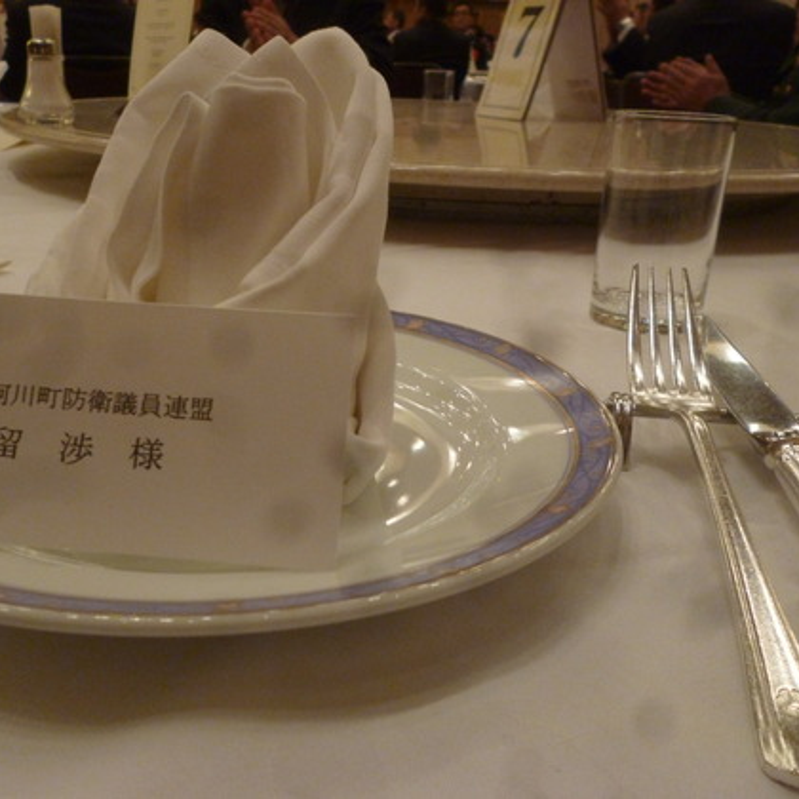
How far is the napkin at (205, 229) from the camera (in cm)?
23.4
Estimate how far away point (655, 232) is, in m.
0.395
